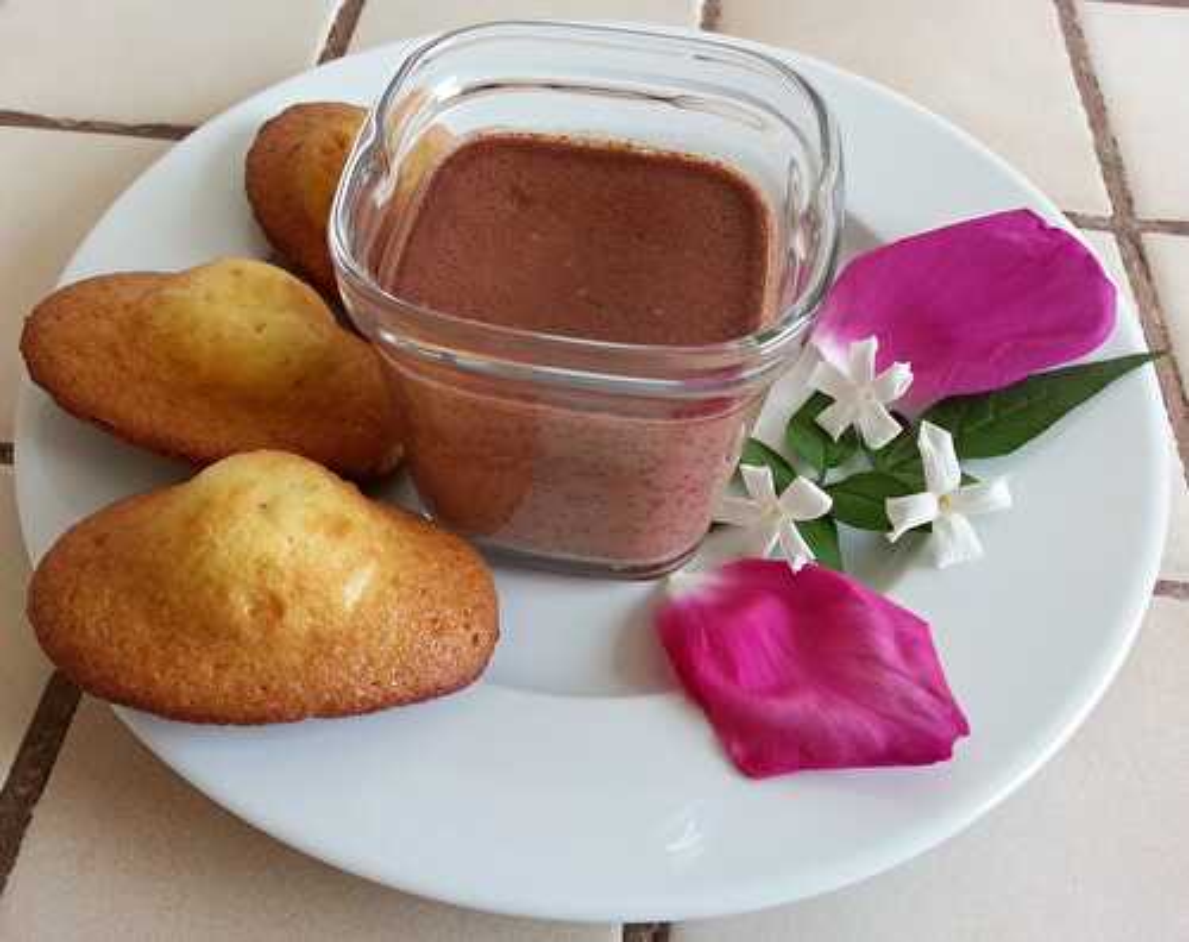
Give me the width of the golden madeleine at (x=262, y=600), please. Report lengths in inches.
approximately 1.6 inches
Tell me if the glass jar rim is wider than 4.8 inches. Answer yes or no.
no
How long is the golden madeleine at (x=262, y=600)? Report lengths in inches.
approximately 2.9 inches
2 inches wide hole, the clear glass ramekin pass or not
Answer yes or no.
no
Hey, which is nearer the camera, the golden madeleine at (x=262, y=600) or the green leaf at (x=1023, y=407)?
the golden madeleine
